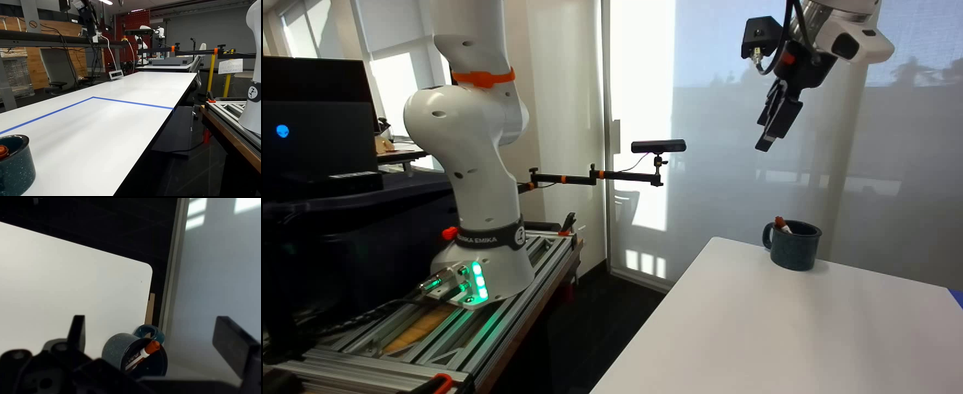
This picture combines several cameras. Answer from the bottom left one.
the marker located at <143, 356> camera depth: 18 inches
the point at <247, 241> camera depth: 47 inches
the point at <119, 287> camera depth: 20 inches
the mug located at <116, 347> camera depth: 18 inches
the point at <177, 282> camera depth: 61 inches
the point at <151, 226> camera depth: 60 inches
